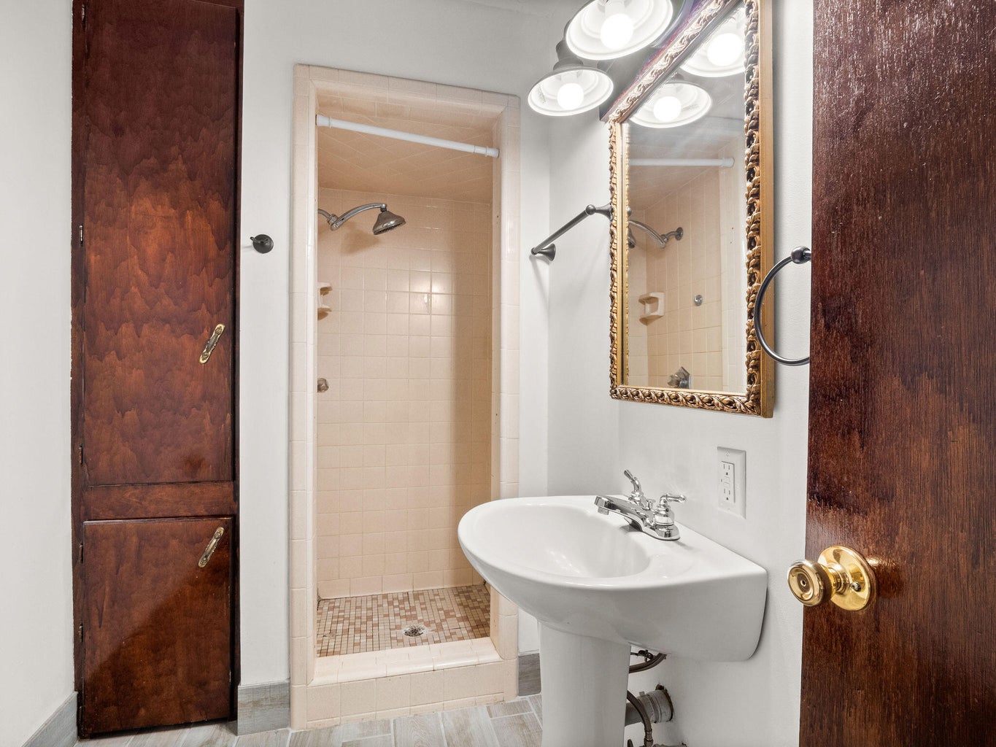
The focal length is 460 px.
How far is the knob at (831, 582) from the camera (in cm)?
51.3
